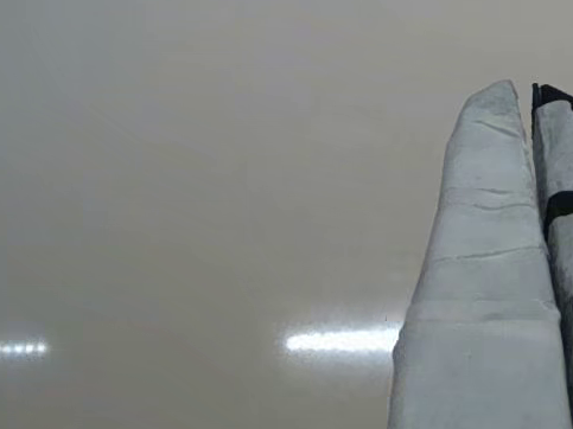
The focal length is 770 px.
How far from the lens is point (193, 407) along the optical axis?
320mm

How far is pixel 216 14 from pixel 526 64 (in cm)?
15.2

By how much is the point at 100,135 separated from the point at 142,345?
98 mm

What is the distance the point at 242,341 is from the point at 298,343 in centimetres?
2.2

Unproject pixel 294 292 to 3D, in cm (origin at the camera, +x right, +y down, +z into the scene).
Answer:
(0.5, 3.1, 32.3)

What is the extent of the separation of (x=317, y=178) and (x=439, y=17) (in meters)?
0.099

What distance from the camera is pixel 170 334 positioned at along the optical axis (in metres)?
0.331

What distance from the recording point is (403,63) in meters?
0.348

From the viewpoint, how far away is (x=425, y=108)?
13.28 inches

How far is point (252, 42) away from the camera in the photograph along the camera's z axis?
37.1 centimetres

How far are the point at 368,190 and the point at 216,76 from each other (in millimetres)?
93

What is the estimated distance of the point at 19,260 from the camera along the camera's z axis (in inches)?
13.98

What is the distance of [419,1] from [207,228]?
14.5 cm

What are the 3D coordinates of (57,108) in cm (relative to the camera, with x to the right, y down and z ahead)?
(-10.1, -5.0, 38.0)

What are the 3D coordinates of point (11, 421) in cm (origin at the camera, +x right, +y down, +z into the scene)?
(-10.4, 8.0, 34.0)

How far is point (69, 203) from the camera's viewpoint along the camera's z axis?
36.0 centimetres

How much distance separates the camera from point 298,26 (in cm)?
37.0

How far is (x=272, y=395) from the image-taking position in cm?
31.4
